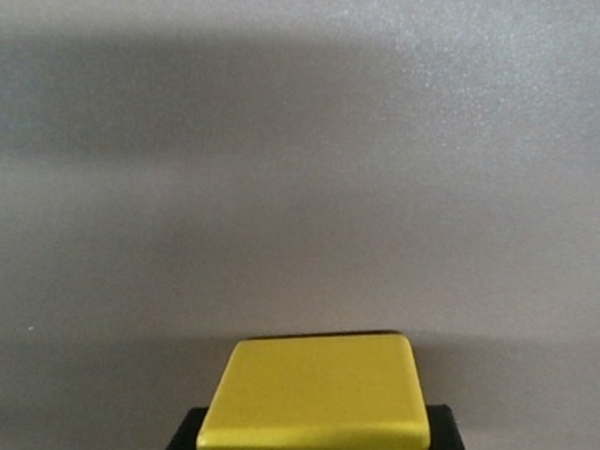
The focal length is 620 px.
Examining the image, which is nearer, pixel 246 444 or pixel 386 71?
pixel 246 444

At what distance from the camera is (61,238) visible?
176 millimetres

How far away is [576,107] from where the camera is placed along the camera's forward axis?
6.39 inches

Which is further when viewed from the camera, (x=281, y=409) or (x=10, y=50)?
(x=10, y=50)

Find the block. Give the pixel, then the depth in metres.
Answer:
[313, 444], 0.131 metres

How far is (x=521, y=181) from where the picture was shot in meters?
0.167

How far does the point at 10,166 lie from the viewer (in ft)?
0.564

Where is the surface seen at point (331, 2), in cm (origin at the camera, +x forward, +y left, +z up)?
(15.9, -0.8, 5.8)

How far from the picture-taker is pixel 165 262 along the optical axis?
17.6 cm

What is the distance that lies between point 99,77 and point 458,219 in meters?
0.103

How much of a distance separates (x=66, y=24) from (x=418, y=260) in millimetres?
112

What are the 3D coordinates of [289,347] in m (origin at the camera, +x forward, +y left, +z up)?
(0.173, 0.002, -0.034)

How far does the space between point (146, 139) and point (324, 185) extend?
49mm

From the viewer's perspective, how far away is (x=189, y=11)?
16.1cm

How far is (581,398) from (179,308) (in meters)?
0.123

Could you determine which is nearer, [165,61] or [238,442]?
[238,442]

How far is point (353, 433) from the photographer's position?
13.2 cm

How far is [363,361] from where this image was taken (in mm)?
161
